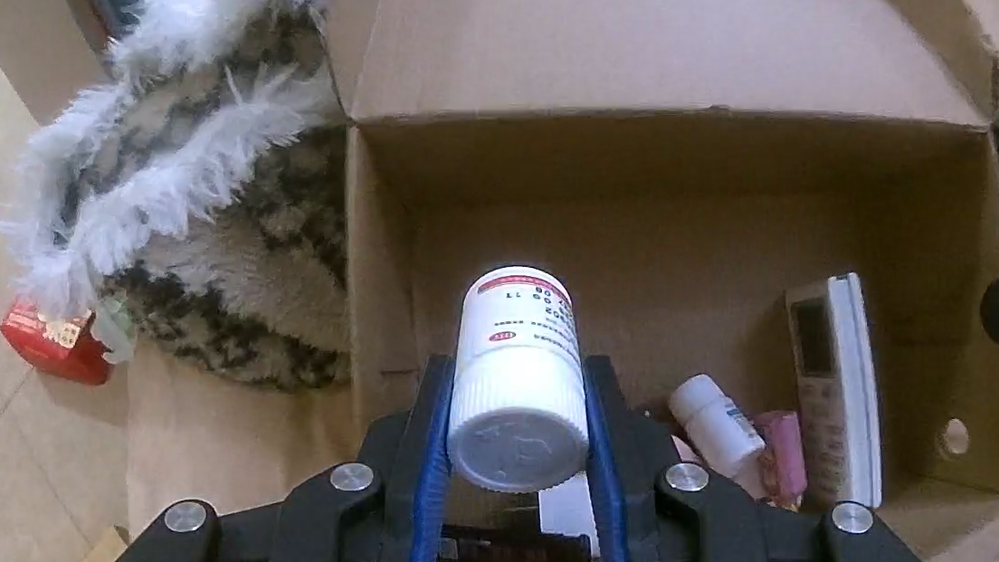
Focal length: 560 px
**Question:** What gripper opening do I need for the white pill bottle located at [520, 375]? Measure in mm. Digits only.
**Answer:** 25

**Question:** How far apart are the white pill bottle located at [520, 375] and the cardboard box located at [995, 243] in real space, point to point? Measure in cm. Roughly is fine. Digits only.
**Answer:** 24

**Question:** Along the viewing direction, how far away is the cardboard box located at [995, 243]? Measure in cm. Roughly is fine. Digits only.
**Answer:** 19

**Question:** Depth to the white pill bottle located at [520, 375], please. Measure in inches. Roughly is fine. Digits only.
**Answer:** 4

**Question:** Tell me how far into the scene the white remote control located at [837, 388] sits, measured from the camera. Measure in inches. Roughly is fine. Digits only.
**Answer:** 9

